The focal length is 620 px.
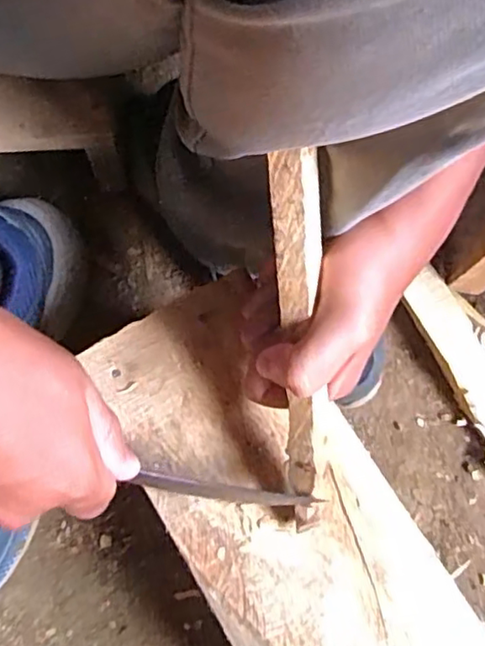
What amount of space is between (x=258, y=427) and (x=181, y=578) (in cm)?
16.7

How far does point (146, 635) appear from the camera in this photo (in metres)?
0.44

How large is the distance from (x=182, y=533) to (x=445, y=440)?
24.8 cm

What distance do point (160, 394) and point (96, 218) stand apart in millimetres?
224

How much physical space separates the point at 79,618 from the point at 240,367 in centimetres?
22.4

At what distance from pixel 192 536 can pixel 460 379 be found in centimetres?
25.3

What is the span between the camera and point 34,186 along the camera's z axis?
0.53 metres

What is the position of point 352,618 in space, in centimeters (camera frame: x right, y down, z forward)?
(5.7, 15.2, 33.3)

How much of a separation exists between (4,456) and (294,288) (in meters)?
0.14

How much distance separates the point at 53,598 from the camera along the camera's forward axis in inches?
17.56

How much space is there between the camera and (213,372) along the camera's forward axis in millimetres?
362

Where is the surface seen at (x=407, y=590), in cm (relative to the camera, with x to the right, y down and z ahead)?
(8.7, 14.0, 33.9)

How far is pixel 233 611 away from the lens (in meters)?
0.33

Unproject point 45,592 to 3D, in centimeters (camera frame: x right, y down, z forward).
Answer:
(-13.8, 18.8, 44.7)

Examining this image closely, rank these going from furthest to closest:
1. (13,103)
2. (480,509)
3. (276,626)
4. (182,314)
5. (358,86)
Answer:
(480,509) > (13,103) > (182,314) > (276,626) > (358,86)

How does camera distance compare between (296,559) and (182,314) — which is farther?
(182,314)

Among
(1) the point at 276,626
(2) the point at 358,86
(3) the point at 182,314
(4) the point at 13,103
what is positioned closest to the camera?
(2) the point at 358,86

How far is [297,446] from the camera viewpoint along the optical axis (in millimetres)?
310

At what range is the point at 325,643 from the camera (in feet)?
1.08

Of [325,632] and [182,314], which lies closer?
[325,632]

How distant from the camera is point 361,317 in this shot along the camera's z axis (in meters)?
0.28

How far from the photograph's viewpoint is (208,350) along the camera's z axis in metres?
0.36

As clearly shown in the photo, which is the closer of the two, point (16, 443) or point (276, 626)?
point (16, 443)
